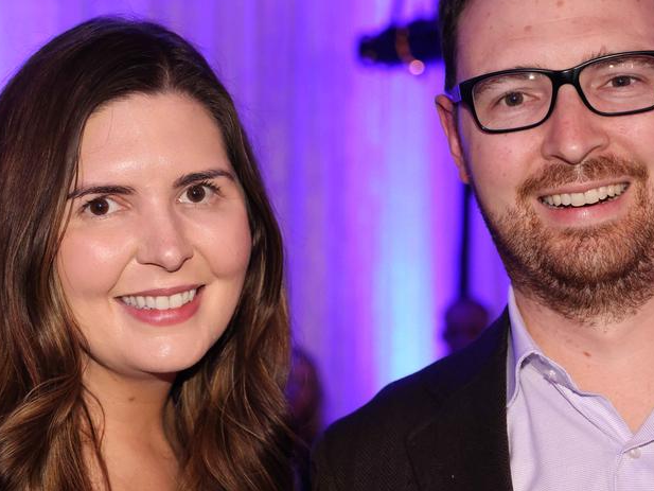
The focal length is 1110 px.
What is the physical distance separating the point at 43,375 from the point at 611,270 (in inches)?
41.1

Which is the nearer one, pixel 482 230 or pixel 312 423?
pixel 312 423

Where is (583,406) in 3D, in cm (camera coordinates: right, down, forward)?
(46, 29, 199)

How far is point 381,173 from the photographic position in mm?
6718

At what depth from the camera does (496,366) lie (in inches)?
83.4

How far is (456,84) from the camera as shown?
2.18 m

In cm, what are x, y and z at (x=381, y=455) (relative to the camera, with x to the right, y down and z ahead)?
(10, 40, 209)

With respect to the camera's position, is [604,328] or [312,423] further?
[312,423]

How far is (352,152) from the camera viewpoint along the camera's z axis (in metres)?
6.63

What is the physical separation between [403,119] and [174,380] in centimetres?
461

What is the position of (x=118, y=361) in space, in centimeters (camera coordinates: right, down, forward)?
(-39, 21, 207)

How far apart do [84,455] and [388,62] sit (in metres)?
4.17

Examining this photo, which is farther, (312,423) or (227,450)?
(312,423)

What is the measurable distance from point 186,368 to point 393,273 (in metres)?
4.69

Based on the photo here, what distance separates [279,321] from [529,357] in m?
0.59

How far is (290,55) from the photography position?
644 centimetres

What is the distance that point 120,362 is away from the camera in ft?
6.80

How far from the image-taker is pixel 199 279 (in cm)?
207

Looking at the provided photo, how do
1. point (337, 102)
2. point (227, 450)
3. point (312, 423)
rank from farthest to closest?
point (337, 102), point (312, 423), point (227, 450)

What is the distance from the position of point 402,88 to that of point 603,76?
4.80 m

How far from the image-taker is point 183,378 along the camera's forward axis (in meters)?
2.36

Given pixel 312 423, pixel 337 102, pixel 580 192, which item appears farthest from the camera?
pixel 337 102

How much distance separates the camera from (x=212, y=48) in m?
6.20
